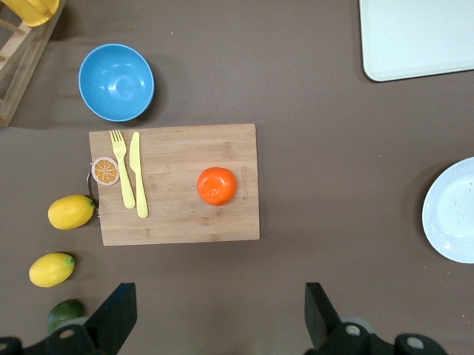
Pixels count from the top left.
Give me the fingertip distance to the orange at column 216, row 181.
358mm
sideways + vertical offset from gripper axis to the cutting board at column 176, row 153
left 115mm, up 80mm
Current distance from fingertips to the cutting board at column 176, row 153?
436mm
